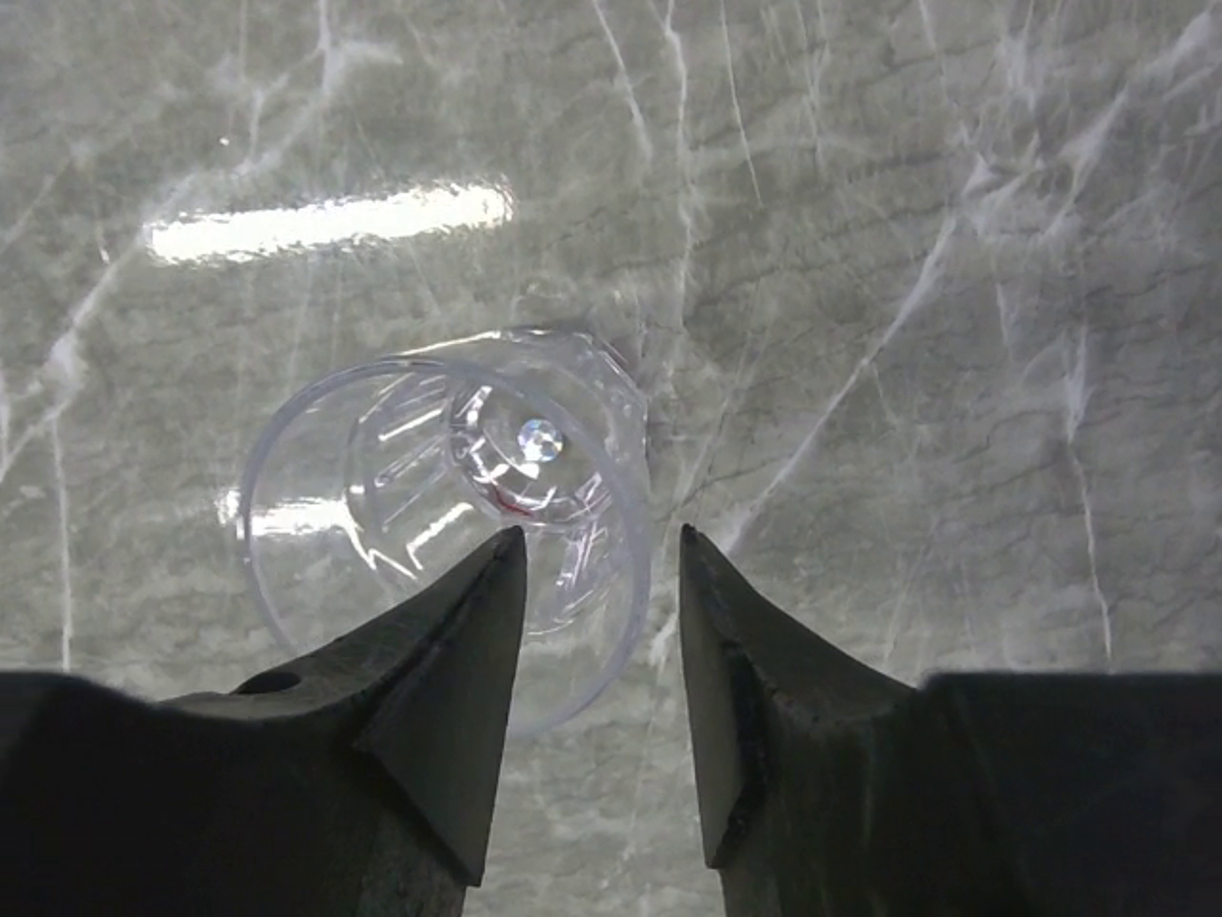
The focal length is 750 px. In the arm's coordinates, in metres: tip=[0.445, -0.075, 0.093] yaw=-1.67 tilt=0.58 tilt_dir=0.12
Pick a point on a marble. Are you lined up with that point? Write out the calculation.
Marble: pixel (892, 243)
Spot straight below the gripper: (648, 434)
Offset right in the picture ≈ 0.065 m
Offset up in the picture ≈ 0.055 m
Picture right, in the arm's axes = (cos(yaw), sin(yaw)) = (cos(-1.67), sin(-1.67)) = (-0.099, -0.995)
Picture up, in the arm's axes = (-sin(yaw), cos(yaw)) = (0.995, -0.099)
Move = offset right × picture right + offset up × picture up = 0.065 × (-0.099, -0.995) + 0.055 × (0.995, -0.099) = (0.048, -0.070) m
New position = tip + move = (0.445, -0.075) + (0.048, -0.070) = (0.493, -0.145) m
Length of the move = √(0.048² + (-0.070)²) = 0.085 m
Lined up (within 0.02 m)? 0.085 ≥ 0.02, so no
